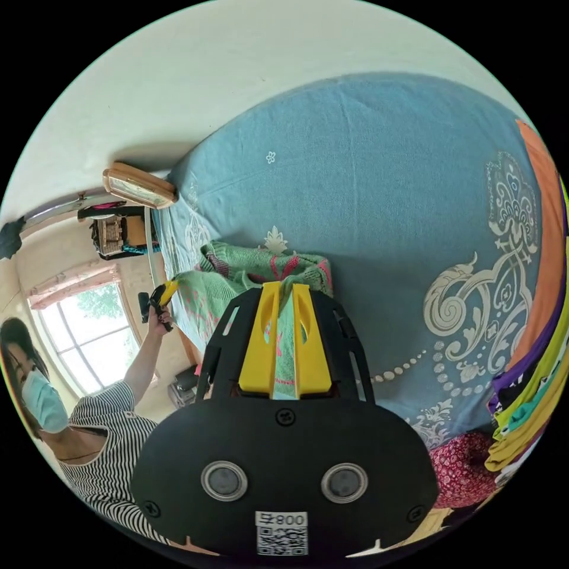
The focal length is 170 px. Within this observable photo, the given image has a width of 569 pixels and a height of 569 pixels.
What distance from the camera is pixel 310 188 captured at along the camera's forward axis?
9.79 inches

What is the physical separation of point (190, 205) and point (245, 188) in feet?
1.14

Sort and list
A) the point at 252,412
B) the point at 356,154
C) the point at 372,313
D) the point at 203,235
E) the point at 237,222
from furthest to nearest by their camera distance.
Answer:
the point at 203,235
the point at 237,222
the point at 372,313
the point at 356,154
the point at 252,412

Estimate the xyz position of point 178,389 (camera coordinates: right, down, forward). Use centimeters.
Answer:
(-283.1, 260.8, 328.9)

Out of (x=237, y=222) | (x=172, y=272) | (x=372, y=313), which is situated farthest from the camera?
(x=172, y=272)

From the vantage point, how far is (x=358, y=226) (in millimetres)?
225

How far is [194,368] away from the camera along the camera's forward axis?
11.839 ft

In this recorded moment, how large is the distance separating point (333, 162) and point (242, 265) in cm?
27.8

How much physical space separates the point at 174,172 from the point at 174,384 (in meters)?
4.80

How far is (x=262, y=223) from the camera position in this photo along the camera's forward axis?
338 mm

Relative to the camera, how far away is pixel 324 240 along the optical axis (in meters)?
0.27

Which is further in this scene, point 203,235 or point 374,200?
point 203,235

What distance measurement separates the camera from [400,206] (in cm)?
17.8

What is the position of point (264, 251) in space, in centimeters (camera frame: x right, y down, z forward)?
(-4.8, -7.9, 34.3)

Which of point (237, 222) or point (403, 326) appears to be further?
point (237, 222)

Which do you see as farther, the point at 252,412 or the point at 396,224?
the point at 396,224

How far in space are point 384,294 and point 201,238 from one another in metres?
0.59

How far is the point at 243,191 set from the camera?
344 mm

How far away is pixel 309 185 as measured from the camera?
24.7 cm

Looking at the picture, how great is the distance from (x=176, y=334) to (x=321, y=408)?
436.2 centimetres

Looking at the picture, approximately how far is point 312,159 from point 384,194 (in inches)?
5.21

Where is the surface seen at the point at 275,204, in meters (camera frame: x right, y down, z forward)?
(-0.022, -0.164, 0.302)

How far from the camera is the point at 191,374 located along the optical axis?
3.48 meters
